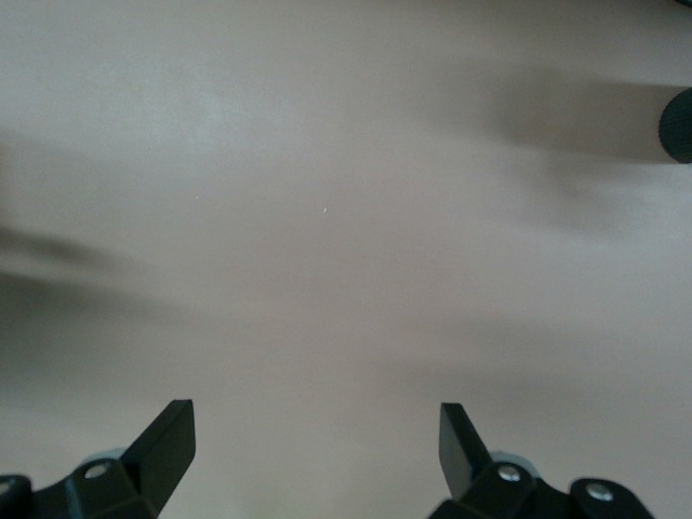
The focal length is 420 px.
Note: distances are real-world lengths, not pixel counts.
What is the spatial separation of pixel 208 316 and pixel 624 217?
0.581 meters

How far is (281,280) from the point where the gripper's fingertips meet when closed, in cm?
42.2

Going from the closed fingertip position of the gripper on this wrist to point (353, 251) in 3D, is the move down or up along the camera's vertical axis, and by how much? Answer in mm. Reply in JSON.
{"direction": "up", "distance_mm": 73}

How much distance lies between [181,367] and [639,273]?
0.651 meters

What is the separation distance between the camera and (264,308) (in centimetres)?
58.3

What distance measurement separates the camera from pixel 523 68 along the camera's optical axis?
52.7 cm

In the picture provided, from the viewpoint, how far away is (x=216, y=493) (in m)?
0.628

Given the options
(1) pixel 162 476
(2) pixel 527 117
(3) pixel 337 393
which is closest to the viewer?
(1) pixel 162 476

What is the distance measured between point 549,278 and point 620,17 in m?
0.336

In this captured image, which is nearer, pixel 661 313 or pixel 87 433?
pixel 661 313

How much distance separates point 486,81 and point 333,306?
355 mm

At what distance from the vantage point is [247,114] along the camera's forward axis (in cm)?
54.4

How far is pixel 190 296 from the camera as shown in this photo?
58.3 centimetres

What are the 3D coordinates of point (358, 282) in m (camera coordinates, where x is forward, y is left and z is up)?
(0.574, -0.013, -0.029)

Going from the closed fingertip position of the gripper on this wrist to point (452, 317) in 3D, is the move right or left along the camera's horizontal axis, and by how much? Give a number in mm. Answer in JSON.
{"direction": "right", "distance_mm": 154}

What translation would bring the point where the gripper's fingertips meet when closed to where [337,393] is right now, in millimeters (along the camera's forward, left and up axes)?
(435, 5, -129)

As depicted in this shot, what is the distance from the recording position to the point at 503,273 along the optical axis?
56.7 centimetres

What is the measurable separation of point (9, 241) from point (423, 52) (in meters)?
0.617

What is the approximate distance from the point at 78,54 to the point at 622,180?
2.390ft

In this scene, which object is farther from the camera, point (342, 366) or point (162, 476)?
point (342, 366)

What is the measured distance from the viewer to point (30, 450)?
624mm

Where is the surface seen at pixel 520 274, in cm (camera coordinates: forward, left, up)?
(56.7, -23.4, -1.8)

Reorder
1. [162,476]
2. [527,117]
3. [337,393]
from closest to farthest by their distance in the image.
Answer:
[162,476], [527,117], [337,393]

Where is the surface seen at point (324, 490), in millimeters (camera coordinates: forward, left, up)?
(623, 36, -343)

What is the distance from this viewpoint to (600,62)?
0.524 m

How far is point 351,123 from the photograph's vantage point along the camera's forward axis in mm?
543

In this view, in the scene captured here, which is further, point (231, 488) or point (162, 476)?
point (231, 488)
